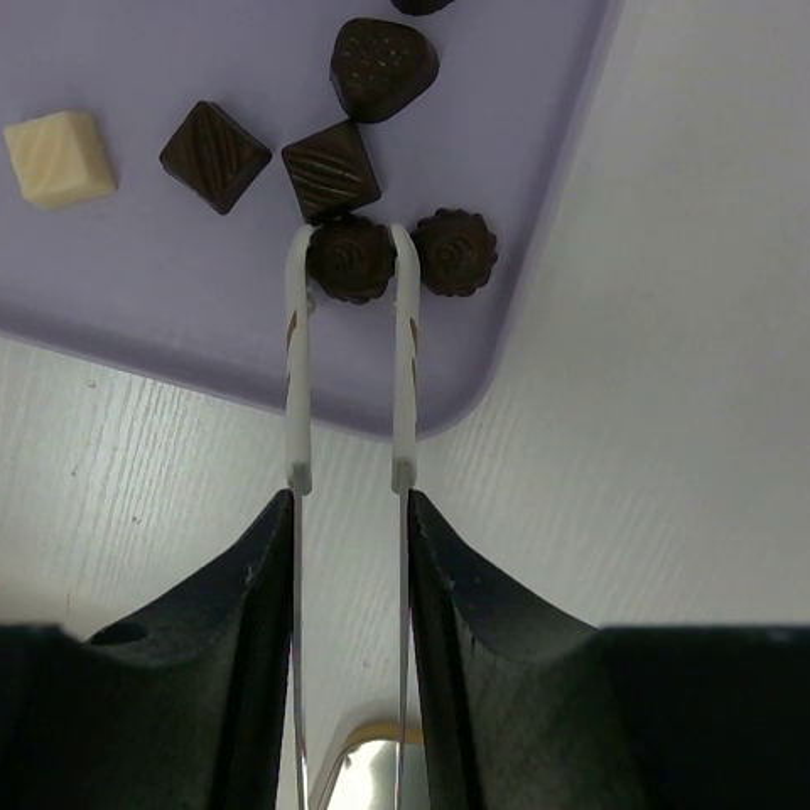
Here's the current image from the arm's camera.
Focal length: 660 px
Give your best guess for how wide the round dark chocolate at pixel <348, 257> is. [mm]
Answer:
around 28 mm
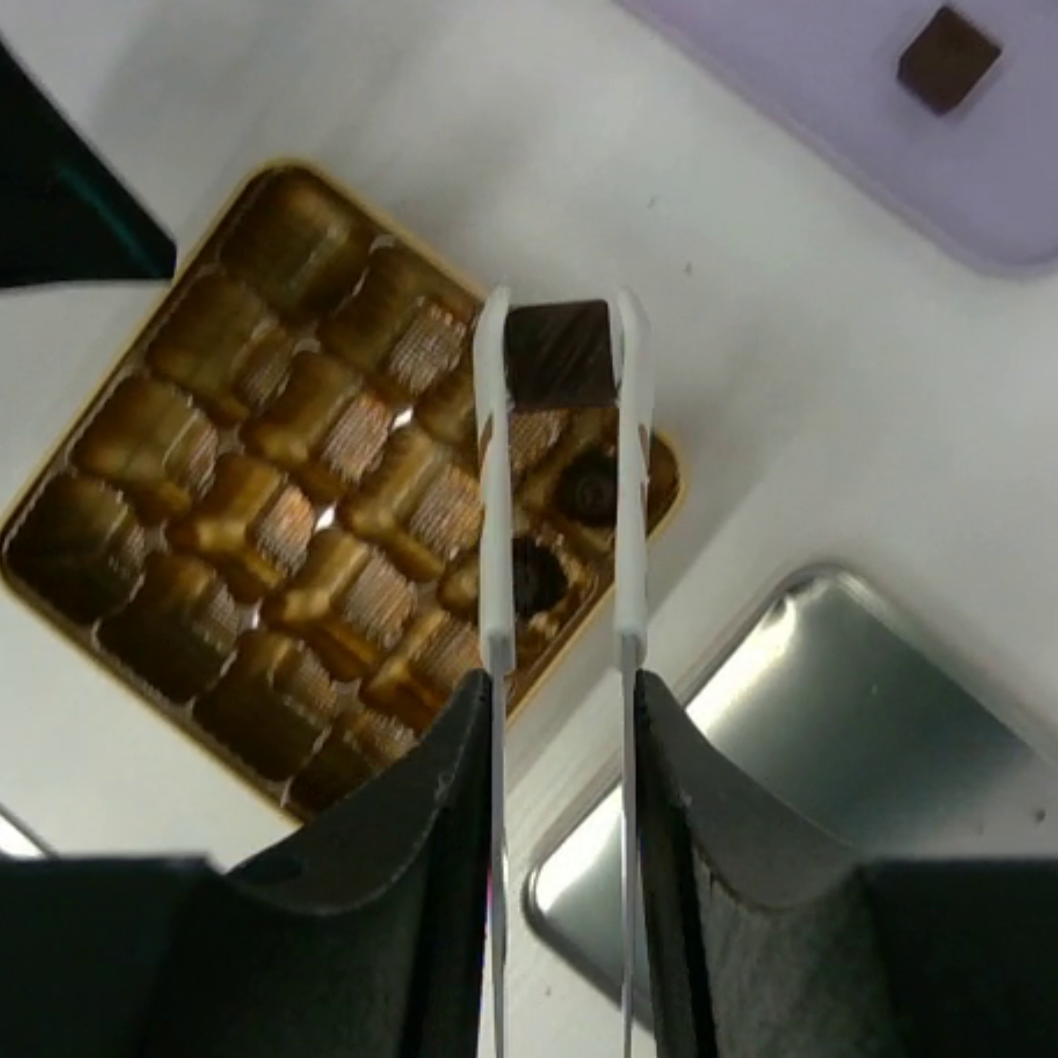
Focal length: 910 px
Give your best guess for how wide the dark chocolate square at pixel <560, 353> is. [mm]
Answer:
around 23 mm
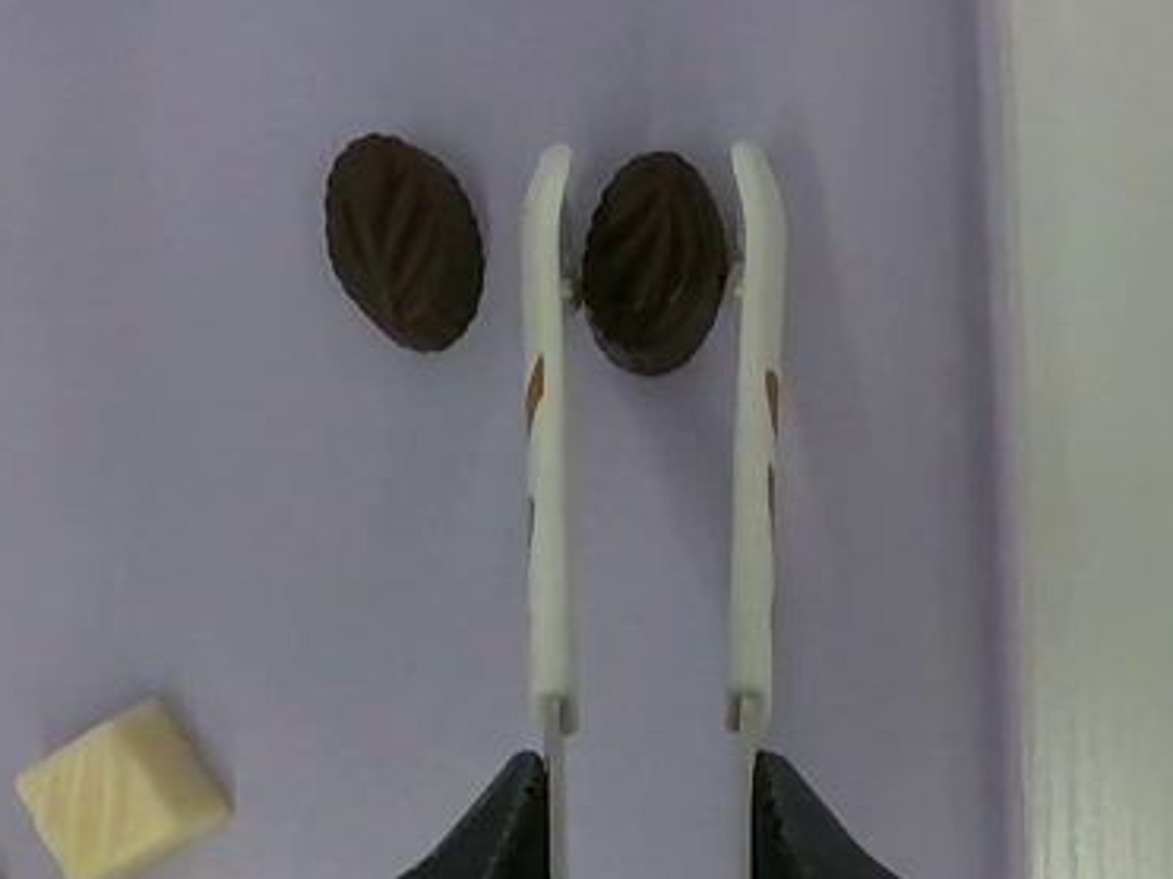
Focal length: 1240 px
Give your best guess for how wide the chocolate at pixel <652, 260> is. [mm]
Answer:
around 24 mm
